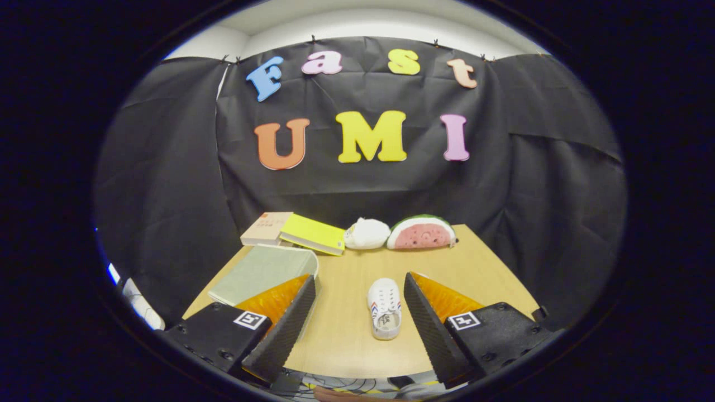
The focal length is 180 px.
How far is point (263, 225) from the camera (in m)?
0.649
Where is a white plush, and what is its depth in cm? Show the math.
Pixel: (367, 233)
Edge pixels: (344, 233), (390, 233)
Apparent size = 390 - 344 = 46 px
Real size ≈ 17.9 cm
Distance = focal length * real size / apparent size = 180 * 17.9 / 46 = 70.0 cm
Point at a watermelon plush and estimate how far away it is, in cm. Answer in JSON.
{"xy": [422, 233], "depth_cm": 66.9}
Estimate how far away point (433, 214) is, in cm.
95.6
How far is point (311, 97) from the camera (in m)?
0.748
